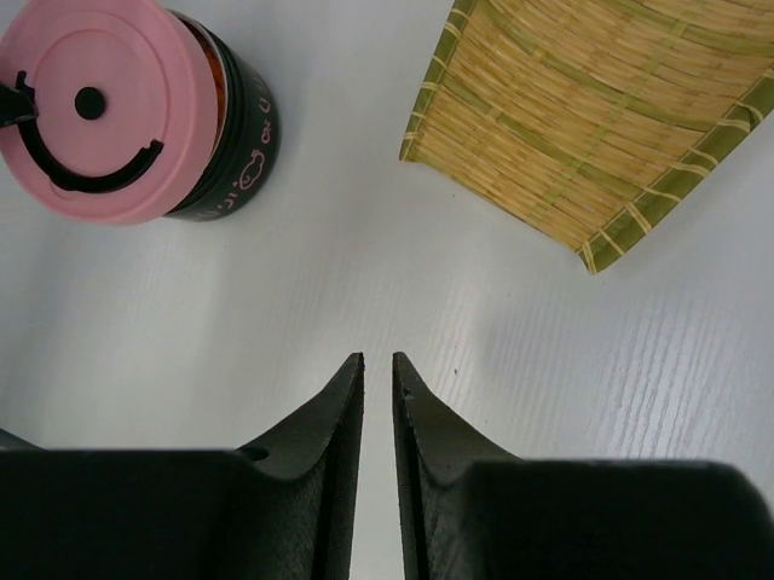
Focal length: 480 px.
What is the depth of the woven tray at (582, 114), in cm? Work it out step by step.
Real size ≈ 16.3 cm
Edge pixels: (405, 136), (746, 136)
Apparent size = 746 - 405 = 341 px
Distance = focal length × real size / apparent size = 480 × 16.3 / 341 = 22.9 cm
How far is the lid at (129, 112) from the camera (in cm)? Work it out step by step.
Real size ≈ 9.4 cm
Edge pixels: (38, 112), (217, 112)
Apparent size = 217 - 38 = 179 px
Distance = focal length × real size / apparent size = 480 × 9.4 / 179 = 25.2 cm
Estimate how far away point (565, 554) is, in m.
0.030
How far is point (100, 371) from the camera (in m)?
0.366
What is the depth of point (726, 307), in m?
0.245
